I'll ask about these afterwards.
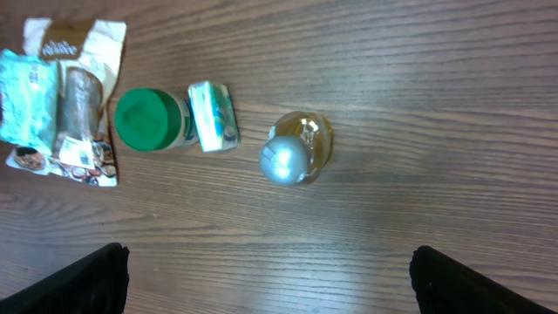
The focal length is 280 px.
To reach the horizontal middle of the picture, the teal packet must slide right.
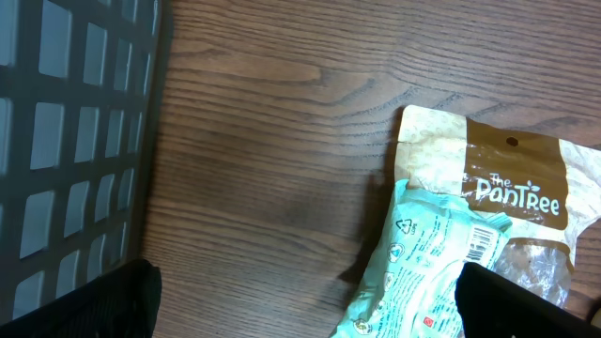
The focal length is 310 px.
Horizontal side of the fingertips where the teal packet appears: right
